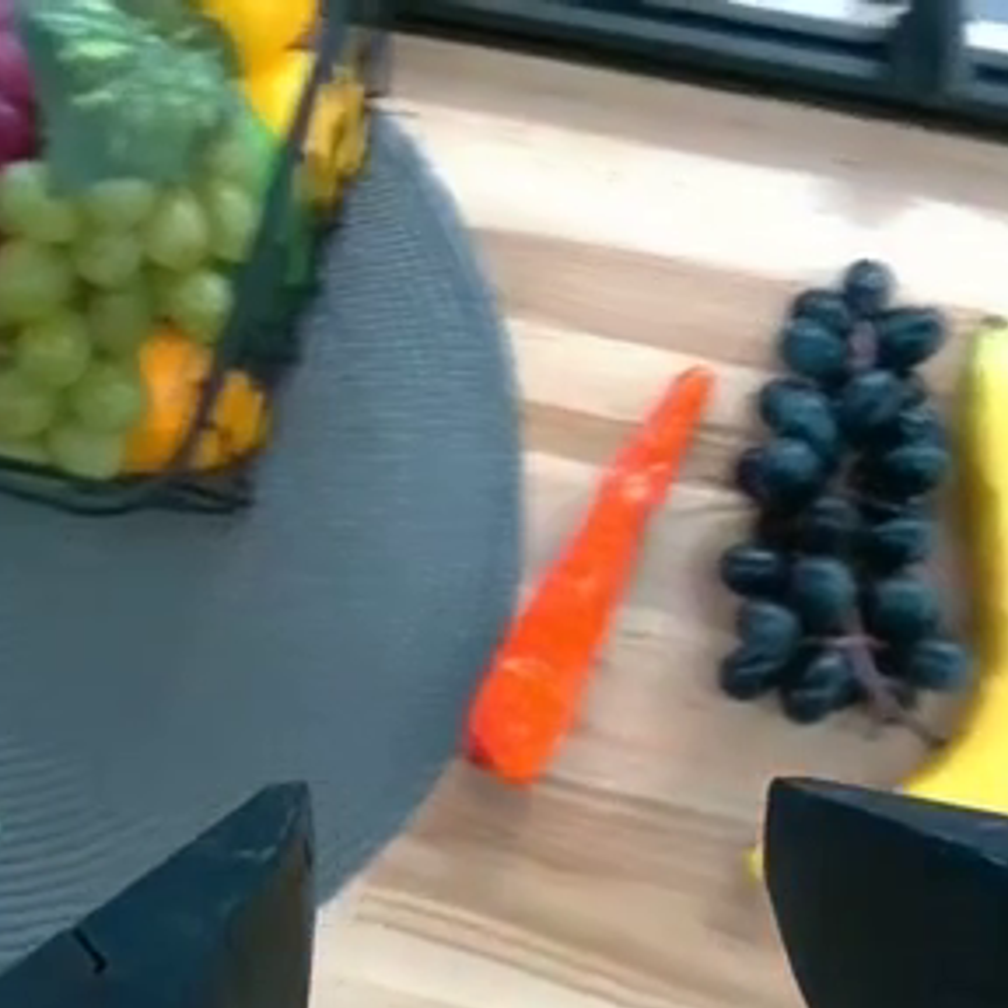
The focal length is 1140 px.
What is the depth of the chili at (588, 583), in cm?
36.8
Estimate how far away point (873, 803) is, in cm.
9.3
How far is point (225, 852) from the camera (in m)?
0.088
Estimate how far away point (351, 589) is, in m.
0.375
